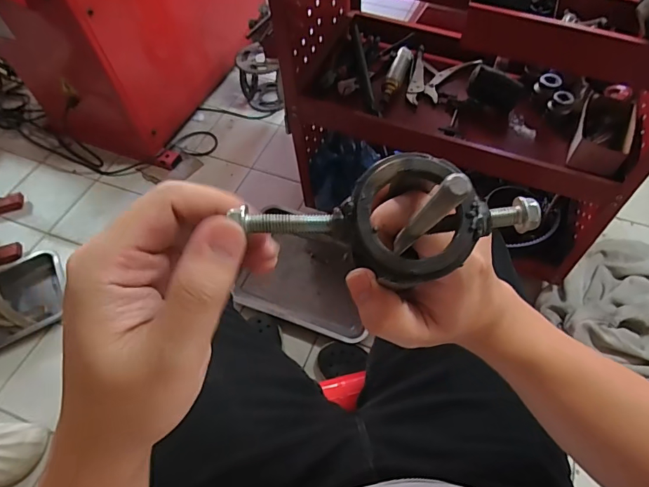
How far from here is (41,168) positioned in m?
1.303

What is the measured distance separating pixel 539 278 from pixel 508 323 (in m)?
0.871

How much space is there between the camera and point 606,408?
251mm

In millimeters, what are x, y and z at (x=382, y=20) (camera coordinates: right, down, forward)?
(134, -504, 967)

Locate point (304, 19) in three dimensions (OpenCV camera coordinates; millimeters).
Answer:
(-36, -417, 809)

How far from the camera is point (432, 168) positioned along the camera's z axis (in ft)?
0.532

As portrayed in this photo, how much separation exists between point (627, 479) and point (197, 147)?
4.154ft

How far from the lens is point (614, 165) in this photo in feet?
2.359

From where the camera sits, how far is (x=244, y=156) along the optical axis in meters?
1.303

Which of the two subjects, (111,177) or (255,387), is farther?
(111,177)

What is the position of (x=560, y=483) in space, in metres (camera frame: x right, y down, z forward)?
(0.219, 0.222, 0.380)

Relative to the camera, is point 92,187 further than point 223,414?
Yes

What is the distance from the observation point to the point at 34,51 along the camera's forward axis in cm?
108.5

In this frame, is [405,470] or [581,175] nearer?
[405,470]

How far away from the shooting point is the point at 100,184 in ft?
4.182

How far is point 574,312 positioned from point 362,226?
92.9 cm

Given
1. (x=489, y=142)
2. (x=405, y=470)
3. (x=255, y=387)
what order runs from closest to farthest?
(x=405, y=470), (x=255, y=387), (x=489, y=142)

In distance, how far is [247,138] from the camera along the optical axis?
132.5 centimetres

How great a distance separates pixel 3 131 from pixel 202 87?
586mm

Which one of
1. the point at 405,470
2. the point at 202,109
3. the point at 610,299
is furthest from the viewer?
the point at 202,109

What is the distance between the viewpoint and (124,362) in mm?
162

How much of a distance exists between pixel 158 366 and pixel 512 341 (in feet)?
0.644

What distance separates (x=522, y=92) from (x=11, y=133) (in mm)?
1428
